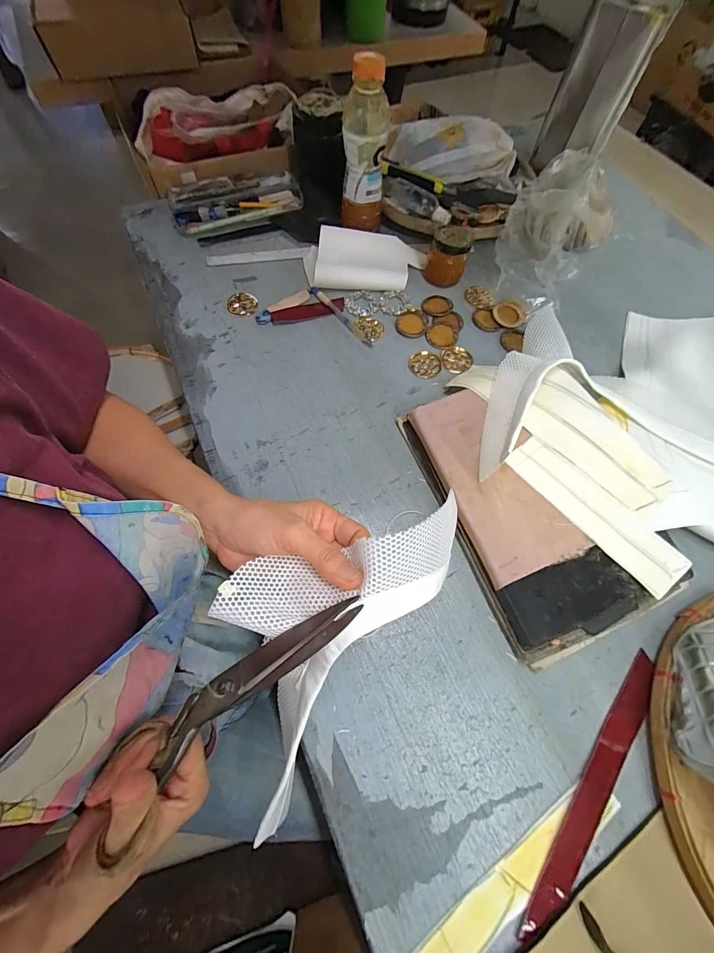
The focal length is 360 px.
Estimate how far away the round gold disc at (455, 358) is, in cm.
52.0
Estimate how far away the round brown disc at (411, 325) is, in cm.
53.9
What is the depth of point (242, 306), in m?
0.542
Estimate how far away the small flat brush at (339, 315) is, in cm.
53.8
